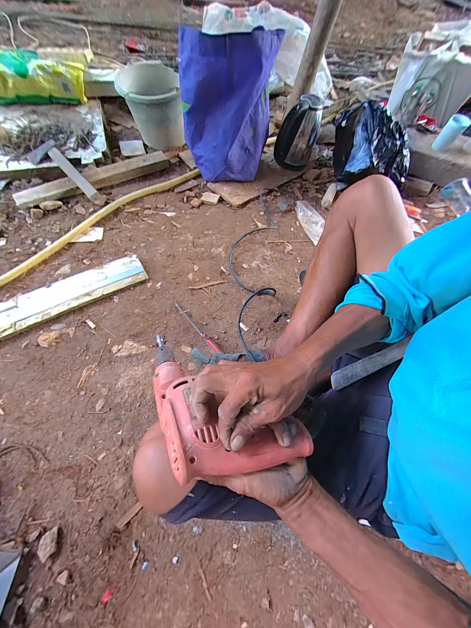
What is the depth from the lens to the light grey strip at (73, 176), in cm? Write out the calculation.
Edges: (49, 150), (102, 205)
Actual size across the line of sight ≈ 26.4 cm
Size in pixels = √((102 − 49)² + (205 − 150)²) = 76 px
Focal length ≈ 220 px
Distance from the camera = focal length × actual size / size in pixels = 220 × 26.4 / 76 = 76.4 cm
